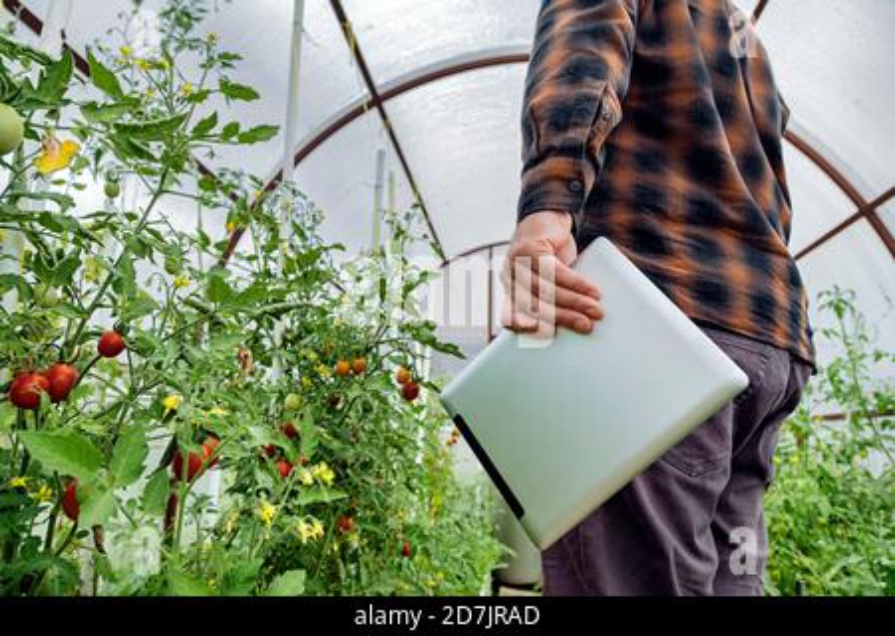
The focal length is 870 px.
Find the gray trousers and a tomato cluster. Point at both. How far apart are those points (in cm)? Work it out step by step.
Gray trousers: pixel (691, 499), depth ~ 87.6 cm
Tomato cluster: pixel (58, 376), depth ~ 77.3 cm
Difference across the image ~ 60.8 cm
Depth difference = 87.6 - 77.3 = 10.3 cm
Distance = sqrt(difference across the image**2 + depth difference**2) = sqrt(60.8**2 + 10.3**2) = 61.7 cm
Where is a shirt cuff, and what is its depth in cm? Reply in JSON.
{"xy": [555, 187], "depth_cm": 85.4}
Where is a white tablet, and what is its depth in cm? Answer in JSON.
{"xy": [589, 398], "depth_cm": 79.5}
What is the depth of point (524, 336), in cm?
84.2
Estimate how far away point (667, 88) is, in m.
0.981
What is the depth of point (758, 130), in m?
1.074
